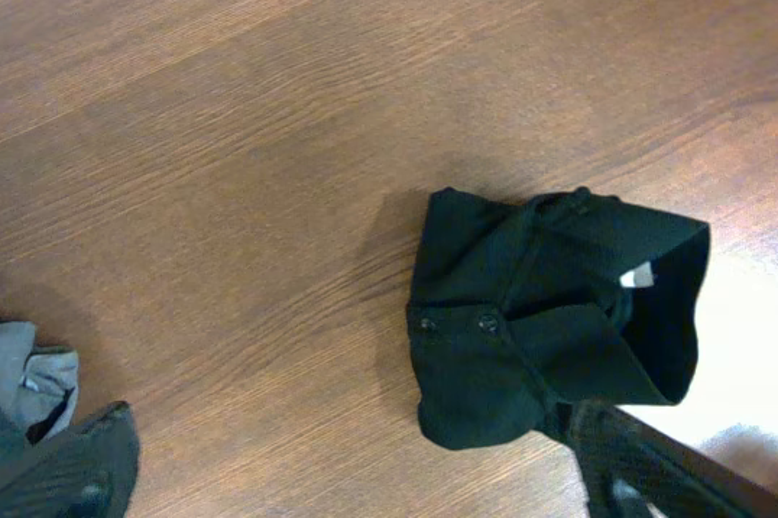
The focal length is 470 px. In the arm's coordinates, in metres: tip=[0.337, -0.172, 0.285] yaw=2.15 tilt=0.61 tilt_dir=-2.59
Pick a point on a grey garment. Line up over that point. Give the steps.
Grey garment: at (26, 375)
Spot straight below the gripper: (351, 355)
Error right in the picture: about -0.243 m
Error up in the picture: about -0.015 m
Picture right, in the arm's axes = (cos(yaw), sin(yaw)) = (cos(2.15), sin(2.15)) = (-0.547, 0.837)
Picture up, in the arm's axes = (-sin(yaw), cos(yaw)) = (-0.837, -0.547)
Move = error right * picture right + error up * picture up = -0.243 * (-0.547, 0.837) + (-0.015) * (-0.837, -0.547) = (0.145, -0.195) m
New position = tip + move = (0.337, -0.172) + (0.145, -0.195) = (0.482, -0.367) m
Length of the move = sqrt(0.145^2 + (-0.195)^2) = 0.243 m
Already lined up (within 0.02 m)? 0.243 >= 0.02, so no
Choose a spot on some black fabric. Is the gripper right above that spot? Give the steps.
Black fabric: at (537, 339)
Spot straight below the gripper: (351, 355)
Error right in the picture: about 0.127 m
Error up in the picture: about 0.015 m
Picture right, in the arm's axes = (cos(yaw), sin(yaw)) = (cos(2.15), sin(2.15)) = (-0.547, 0.837)
Picture up, in the arm's axes = (-sin(yaw), cos(yaw)) = (-0.837, -0.547)
Move = error right * picture right + error up * picture up = 0.127 * (-0.547, 0.837) + 0.015 * (-0.837, -0.547) = (-0.082, 0.098) m
New position = tip + move = (0.337, -0.172) + (-0.082, 0.098) = (0.255, -0.074) m
Length of the move = sqrt((-0.082)^2 + 0.098^2) = 0.128 m
Lined up (within 0.02 m)? 0.128 >= 0.02, so no
